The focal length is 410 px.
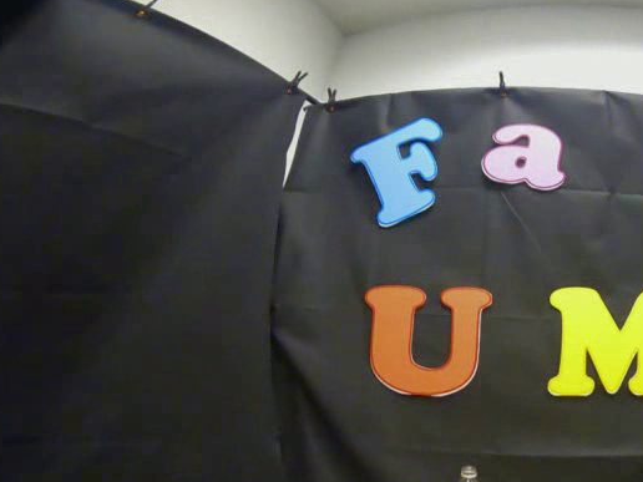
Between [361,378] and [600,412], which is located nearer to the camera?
[600,412]

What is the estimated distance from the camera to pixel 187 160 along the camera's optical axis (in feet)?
2.99

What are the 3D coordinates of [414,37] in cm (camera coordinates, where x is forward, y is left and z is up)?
(187.1, -33.3, 126.0)

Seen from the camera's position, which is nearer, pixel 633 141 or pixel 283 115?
pixel 633 141

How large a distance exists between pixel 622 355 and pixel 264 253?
0.95m

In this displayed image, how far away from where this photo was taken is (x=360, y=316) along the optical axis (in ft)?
3.26

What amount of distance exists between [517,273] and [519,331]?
0.17 meters

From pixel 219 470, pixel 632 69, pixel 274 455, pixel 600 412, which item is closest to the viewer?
pixel 600 412

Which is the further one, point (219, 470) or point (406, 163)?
point (406, 163)

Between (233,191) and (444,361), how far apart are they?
721 mm

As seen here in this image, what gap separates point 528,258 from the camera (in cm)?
86.4

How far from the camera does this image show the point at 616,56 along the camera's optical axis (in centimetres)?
123.4

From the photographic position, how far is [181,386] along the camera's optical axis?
2.645 feet

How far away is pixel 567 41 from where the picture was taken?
1414 mm

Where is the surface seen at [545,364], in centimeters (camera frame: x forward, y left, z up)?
(75.3, -50.0, -31.6)

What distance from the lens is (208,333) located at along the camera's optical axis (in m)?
0.90

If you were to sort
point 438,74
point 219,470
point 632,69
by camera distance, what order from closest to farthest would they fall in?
point 219,470 < point 632,69 < point 438,74

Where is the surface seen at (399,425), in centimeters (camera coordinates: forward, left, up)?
(85.0, -16.2, -49.9)

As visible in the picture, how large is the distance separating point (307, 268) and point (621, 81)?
4.087 feet

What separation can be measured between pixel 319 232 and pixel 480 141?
520 millimetres

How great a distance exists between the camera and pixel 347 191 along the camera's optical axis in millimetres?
1138

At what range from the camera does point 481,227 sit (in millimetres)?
944

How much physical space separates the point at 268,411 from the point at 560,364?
0.75m
